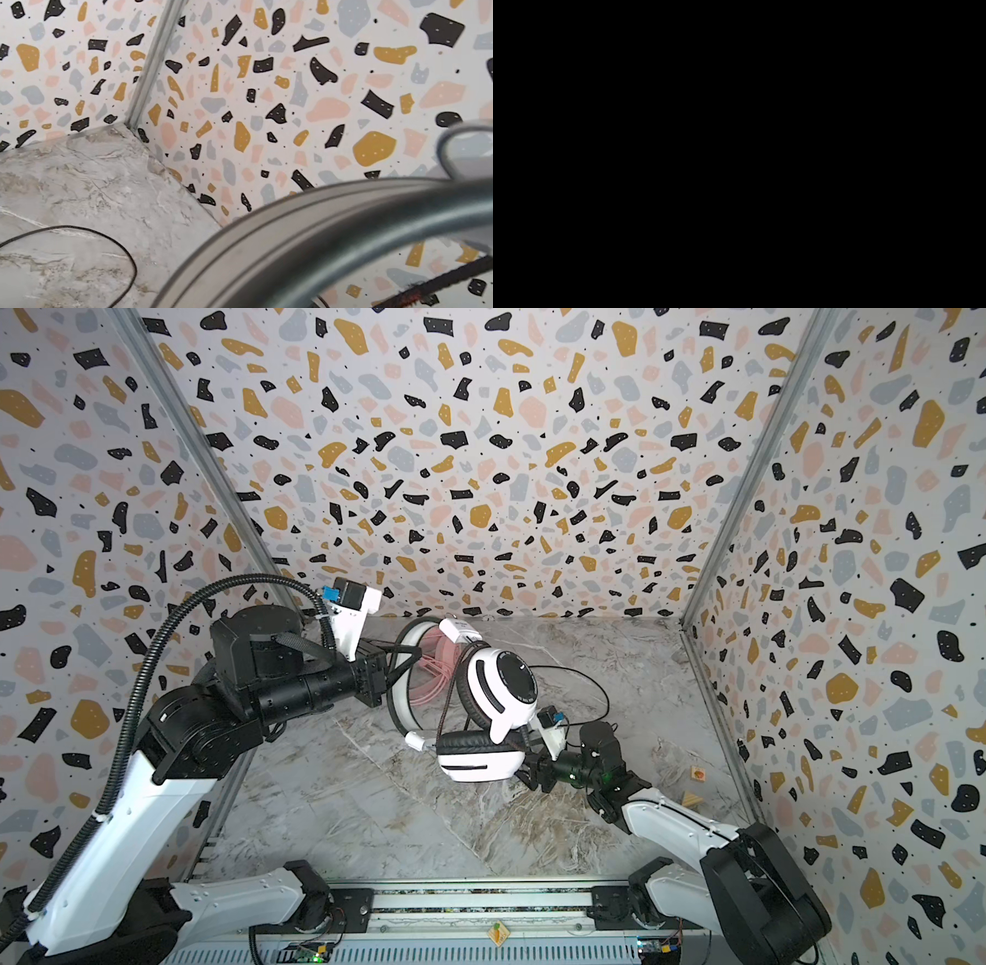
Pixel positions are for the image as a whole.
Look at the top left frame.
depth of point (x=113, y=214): 0.715m
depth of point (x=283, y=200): 0.084m
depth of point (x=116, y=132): 0.910m
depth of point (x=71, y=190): 0.693m
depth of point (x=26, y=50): 0.622m
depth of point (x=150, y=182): 0.843m
